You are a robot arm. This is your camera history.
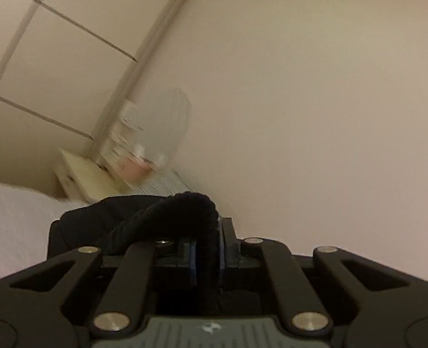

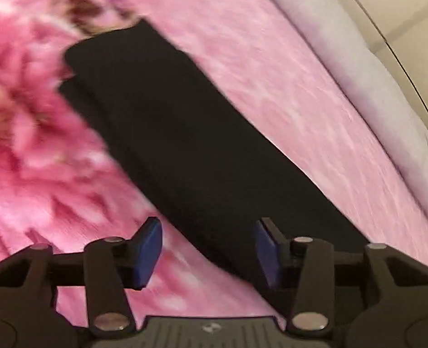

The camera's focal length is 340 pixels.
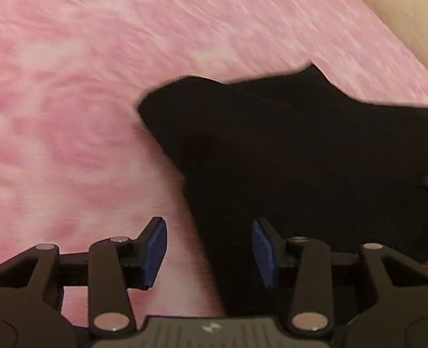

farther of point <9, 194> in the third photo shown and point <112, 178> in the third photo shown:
point <112, 178> in the third photo shown
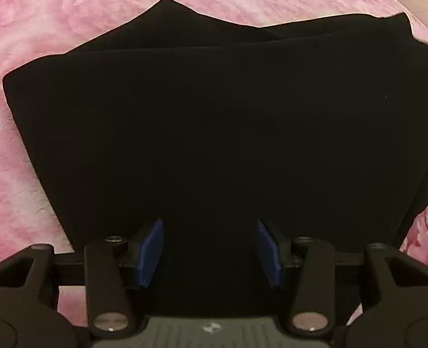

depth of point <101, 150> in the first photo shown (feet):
6.5
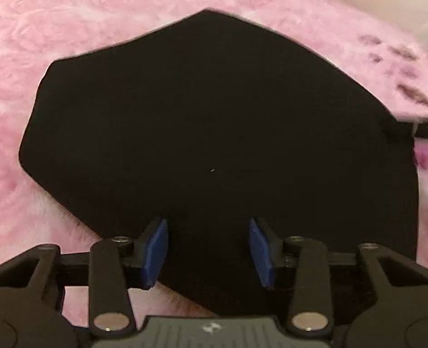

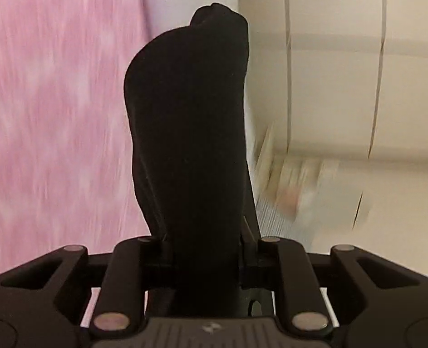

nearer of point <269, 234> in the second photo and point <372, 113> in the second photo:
point <269, 234> in the second photo
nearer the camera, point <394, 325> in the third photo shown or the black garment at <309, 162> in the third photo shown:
point <394, 325> in the third photo shown
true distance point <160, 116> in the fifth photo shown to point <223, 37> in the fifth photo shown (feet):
0.3
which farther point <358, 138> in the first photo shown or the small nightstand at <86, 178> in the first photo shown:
small nightstand at <86, 178> in the first photo shown
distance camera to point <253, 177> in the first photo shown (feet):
4.7
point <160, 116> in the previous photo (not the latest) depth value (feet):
0.6
